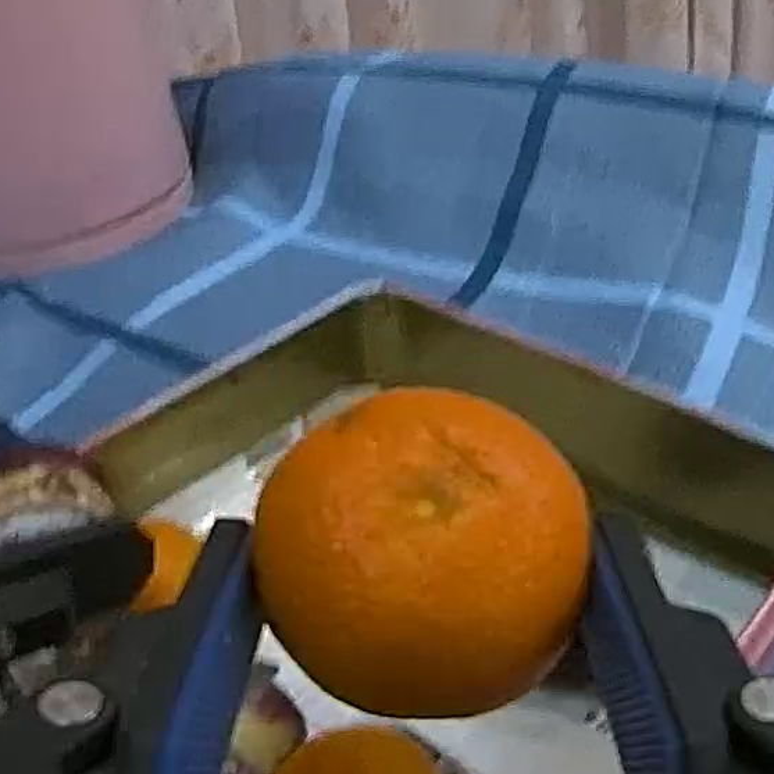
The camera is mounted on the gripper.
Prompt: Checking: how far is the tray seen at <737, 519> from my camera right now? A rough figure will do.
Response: 19cm

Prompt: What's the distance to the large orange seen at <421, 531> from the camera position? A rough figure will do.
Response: 10cm

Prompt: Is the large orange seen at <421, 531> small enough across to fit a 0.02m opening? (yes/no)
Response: no

